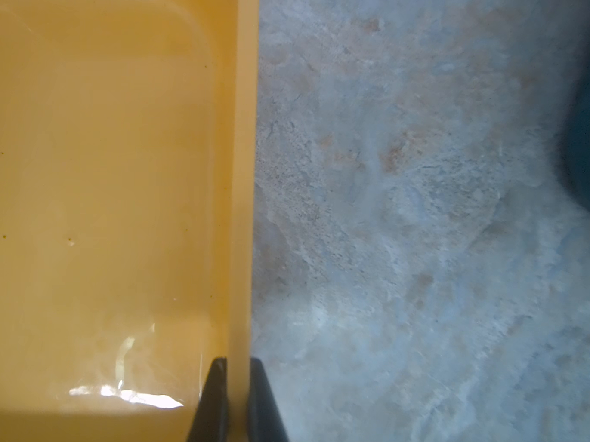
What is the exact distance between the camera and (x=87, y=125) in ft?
0.377

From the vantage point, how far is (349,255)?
0.151 metres

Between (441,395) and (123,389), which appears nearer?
(123,389)

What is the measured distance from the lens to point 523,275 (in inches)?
6.73

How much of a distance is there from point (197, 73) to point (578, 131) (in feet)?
0.601

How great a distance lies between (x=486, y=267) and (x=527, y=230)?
2.7 centimetres

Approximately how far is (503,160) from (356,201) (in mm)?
77

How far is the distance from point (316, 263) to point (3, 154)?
15.4cm

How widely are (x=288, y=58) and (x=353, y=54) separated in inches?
1.28

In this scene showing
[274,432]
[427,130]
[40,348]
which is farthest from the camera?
[427,130]

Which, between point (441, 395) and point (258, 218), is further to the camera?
point (441, 395)

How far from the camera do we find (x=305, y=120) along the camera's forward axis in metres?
0.144

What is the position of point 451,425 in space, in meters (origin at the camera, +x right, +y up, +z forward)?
(0.074, -0.094, 0.165)

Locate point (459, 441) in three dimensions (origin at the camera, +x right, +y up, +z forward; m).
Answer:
(0.078, -0.101, 0.166)

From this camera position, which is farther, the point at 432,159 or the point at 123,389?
the point at 432,159

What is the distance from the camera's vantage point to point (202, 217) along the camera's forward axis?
12.7 cm

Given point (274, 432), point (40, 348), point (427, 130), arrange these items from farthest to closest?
point (427, 130) → point (40, 348) → point (274, 432)

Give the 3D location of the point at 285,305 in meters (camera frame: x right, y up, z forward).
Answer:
(-0.006, -0.039, 0.145)

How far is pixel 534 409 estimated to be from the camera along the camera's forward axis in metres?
0.174

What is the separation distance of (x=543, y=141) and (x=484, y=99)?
3.6 centimetres

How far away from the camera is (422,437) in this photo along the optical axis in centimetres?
16.2

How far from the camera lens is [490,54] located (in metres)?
0.165

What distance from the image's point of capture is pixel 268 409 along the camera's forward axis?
0.071 m
